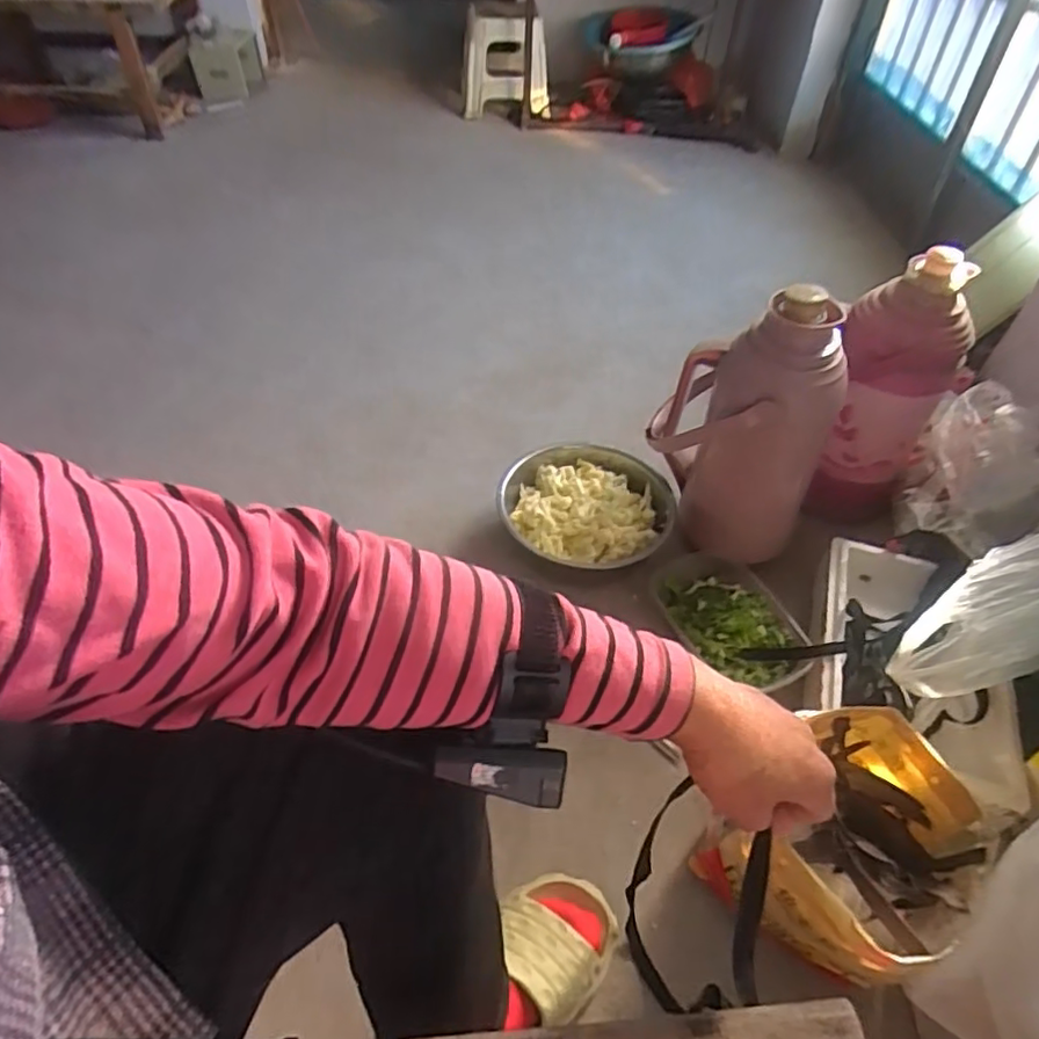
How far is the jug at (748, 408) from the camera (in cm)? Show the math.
Edges: (813, 284), (705, 554)
True size ≈ 35.9 cm
Size in the image = √((813 - 705)² + (554 - 284)²) = 291 px
Focal length ≈ 680 px
Distance from the camera = focal length × true size / size in the image = 680 × 35.9 / 291 = 83.9 cm
